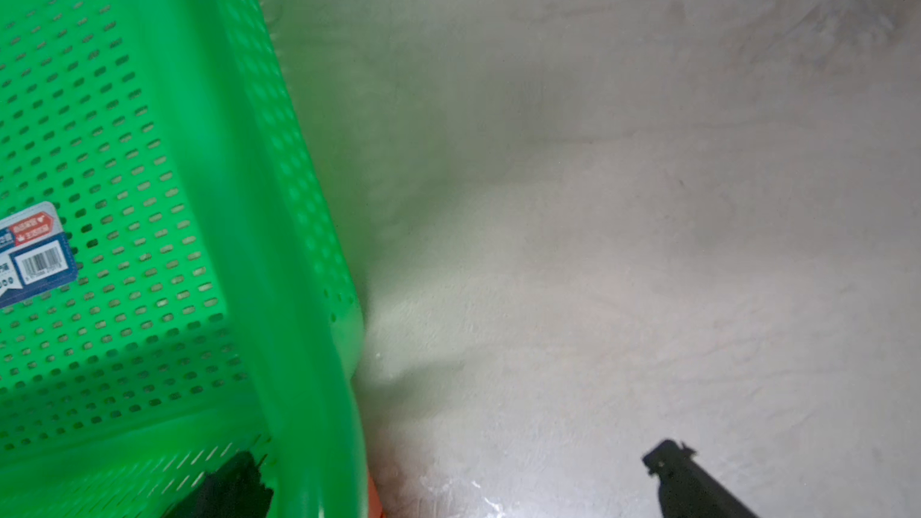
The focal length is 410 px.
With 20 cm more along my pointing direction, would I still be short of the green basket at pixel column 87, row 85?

no

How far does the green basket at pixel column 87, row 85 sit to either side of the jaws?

left by 16.9 cm

